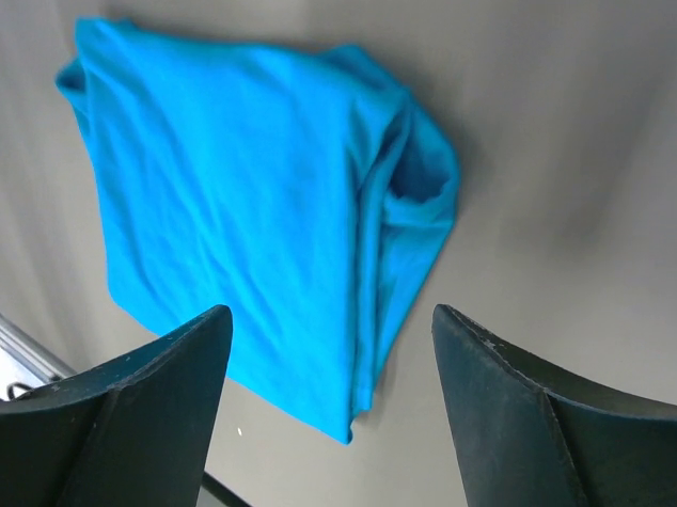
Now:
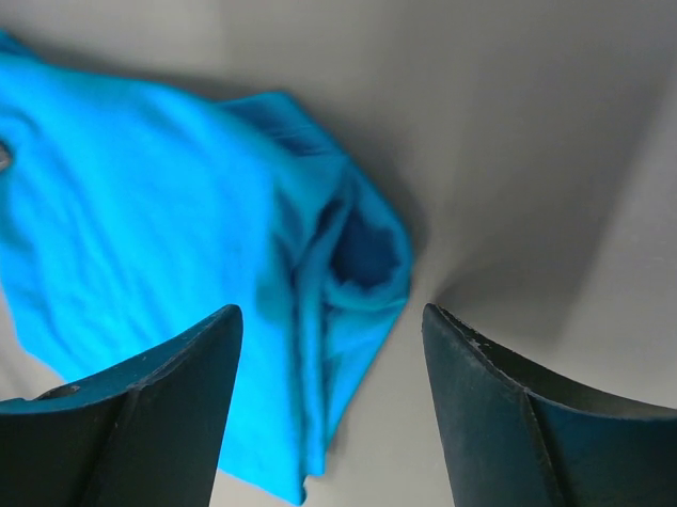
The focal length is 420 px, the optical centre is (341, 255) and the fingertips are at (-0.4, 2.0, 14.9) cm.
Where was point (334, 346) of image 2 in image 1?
[388, 270]
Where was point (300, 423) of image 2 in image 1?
[353, 349]
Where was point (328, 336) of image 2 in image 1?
[383, 260]
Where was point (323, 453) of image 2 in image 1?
[371, 385]
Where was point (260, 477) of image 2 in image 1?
[311, 411]
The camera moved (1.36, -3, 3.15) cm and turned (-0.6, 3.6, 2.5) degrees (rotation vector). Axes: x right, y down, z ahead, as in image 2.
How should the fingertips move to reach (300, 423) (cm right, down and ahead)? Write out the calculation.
Match in image 1: (353, 349)
Lens distortion: small
Corrected for the turn = (353, 349) rotated by (0.6, -3.6, -2.5) degrees = (331, 344)
Shift in y = 344 - 423 = -79 px
Pixels from centre = 344 - 255 = 89 px
Depth = (focal length * move down - pixels from centre * move ahead) / shift = (420 * (-3) - 89 * 3.15) / (-79) = (-1260 - 280.35) / (-79) = -1540.35 / (-79) = 19.5 cm
Right of the camera = (x - centre x) * depth / focal length = (300 - 341) * 19.5 / 420 = -1.9 cm
Down from the camera = (y - centre y) * depth / focal length = (423 - 255) * 19.5 / 420 = 7.8 cm
From the fingertips = (right, down, depth) - fingertips = (-1.9, 7.8, 19.5) - (-0.4, 2.0, 14.9) = (-1.5, 5.8, 4.6) cm
Between the fingers? no
